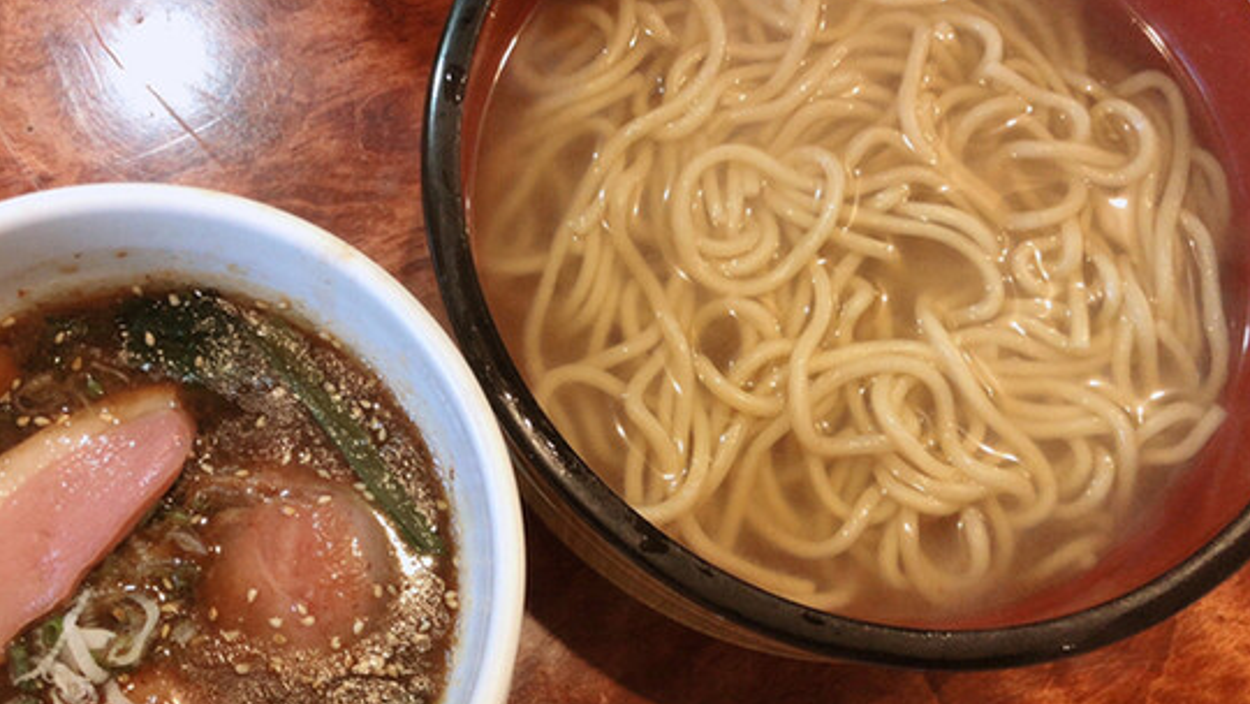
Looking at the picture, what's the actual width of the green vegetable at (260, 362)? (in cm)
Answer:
roughly 1.7 cm
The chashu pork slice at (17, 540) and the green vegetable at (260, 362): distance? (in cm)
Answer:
roughly 5.4 cm
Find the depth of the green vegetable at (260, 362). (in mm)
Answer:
roughly 335 mm
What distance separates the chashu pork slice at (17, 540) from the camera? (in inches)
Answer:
roughly 12.5 in
